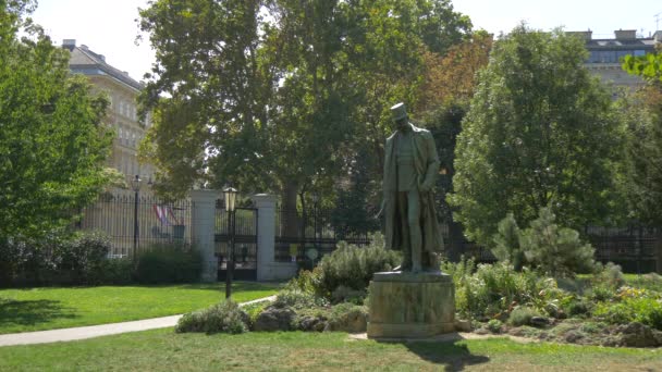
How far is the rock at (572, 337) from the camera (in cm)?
1150.0
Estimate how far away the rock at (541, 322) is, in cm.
1268.0
